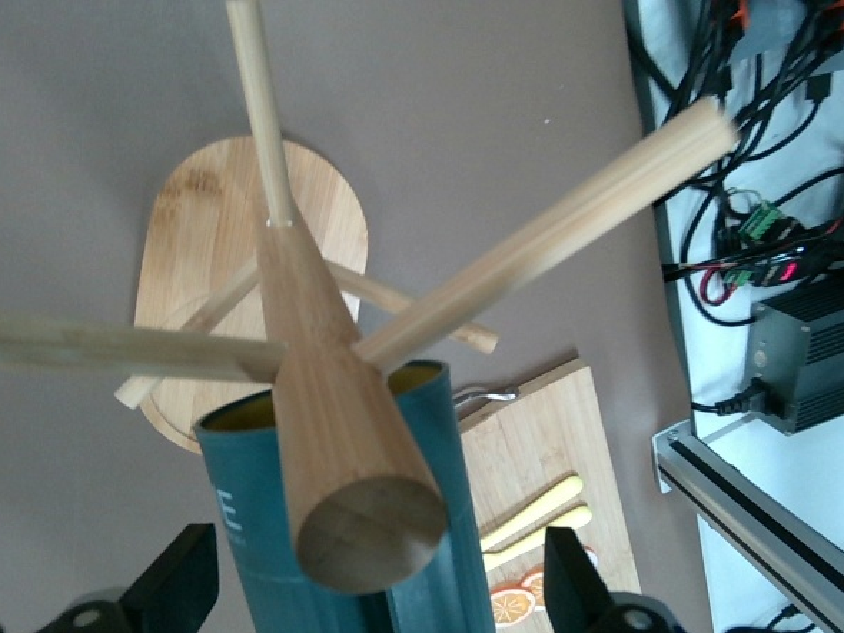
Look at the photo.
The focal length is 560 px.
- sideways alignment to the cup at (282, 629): left by 0.018 meters
